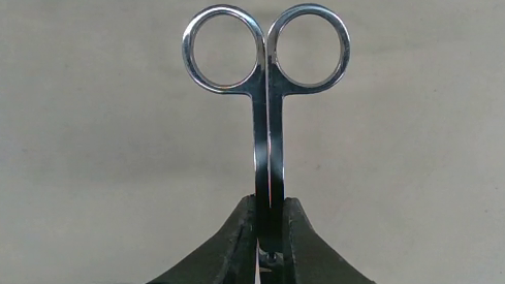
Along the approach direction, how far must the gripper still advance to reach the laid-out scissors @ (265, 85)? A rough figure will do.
Looking down the gripper's axis, the fingertips are behind the laid-out scissors @ (265, 85) by 2 cm.

